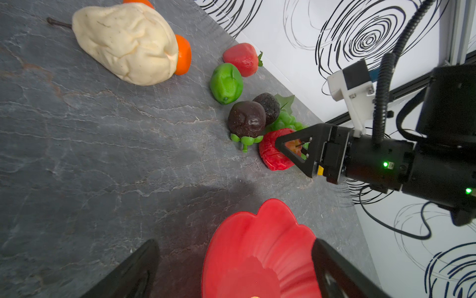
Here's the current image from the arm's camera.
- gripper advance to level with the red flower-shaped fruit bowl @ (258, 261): 7.7 centimetres
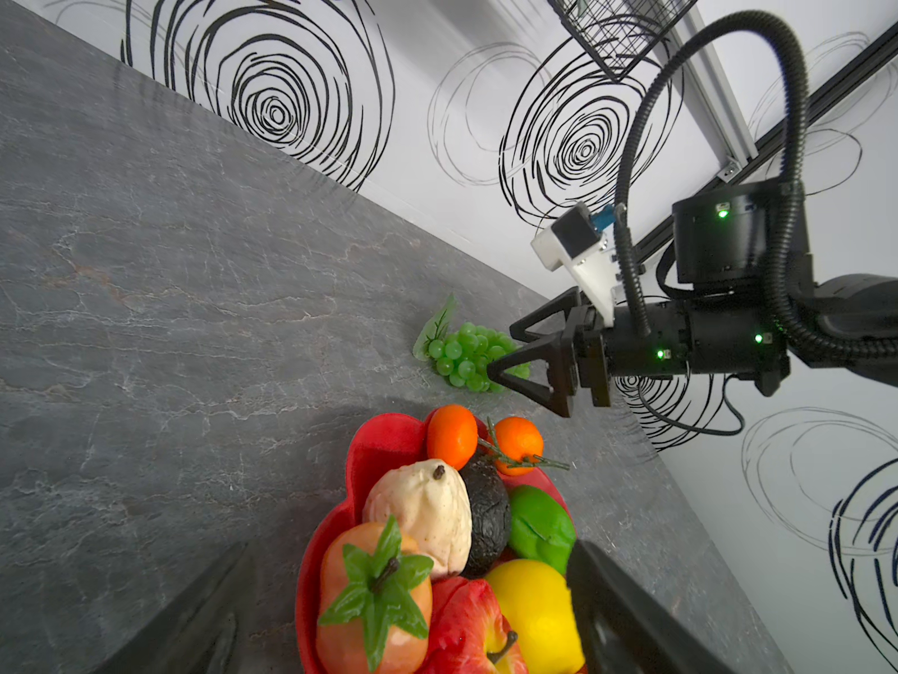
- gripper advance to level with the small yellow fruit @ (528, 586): 8.2 centimetres
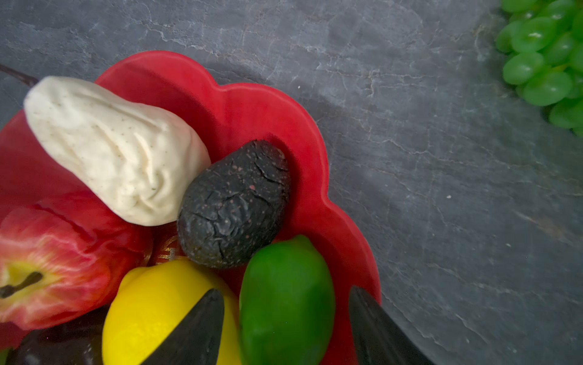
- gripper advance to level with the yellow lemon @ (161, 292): 0.6 centimetres
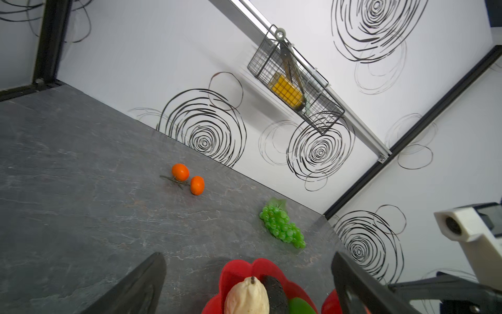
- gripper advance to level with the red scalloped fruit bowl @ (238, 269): 12.6 centimetres
